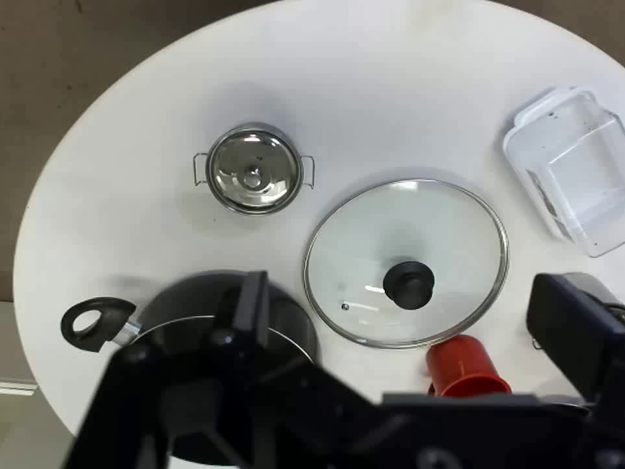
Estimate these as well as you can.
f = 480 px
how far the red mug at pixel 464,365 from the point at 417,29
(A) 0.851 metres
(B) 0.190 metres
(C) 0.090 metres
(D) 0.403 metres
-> D
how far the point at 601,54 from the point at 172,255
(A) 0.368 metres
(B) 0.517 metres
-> B
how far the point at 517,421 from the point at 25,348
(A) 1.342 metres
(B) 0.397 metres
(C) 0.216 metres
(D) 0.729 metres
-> D
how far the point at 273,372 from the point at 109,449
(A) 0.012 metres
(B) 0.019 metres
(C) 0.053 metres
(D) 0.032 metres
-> D
